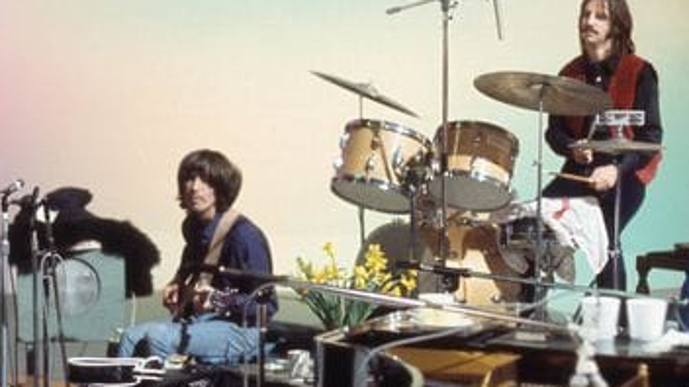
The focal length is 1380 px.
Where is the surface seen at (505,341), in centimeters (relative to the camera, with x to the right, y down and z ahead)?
(37, 34, 321)

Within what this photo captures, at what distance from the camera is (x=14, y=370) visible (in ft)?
20.3

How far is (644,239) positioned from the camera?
8.05m

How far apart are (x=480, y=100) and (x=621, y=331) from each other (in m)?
4.48

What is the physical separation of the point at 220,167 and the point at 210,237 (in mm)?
327

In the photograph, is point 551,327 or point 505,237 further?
point 505,237

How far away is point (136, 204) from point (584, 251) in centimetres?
235

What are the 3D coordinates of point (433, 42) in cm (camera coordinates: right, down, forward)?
(49, -84, 768)

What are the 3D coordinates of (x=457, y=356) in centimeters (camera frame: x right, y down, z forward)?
(26, 38, 324)

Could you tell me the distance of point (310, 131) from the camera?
758 cm

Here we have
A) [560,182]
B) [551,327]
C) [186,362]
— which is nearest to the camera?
[551,327]

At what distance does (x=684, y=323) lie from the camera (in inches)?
157

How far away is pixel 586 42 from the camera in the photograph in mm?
6510

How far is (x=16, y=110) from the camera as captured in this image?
6.78 m

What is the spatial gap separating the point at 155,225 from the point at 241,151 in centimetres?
62

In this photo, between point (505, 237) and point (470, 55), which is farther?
point (470, 55)

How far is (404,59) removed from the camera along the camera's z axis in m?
7.64

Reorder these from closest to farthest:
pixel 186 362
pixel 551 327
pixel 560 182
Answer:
pixel 551 327, pixel 186 362, pixel 560 182

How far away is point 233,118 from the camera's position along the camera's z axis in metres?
7.38

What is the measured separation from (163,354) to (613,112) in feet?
7.17

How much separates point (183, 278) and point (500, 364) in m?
2.71

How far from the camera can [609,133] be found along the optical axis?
6.34 meters

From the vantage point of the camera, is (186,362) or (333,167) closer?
(186,362)
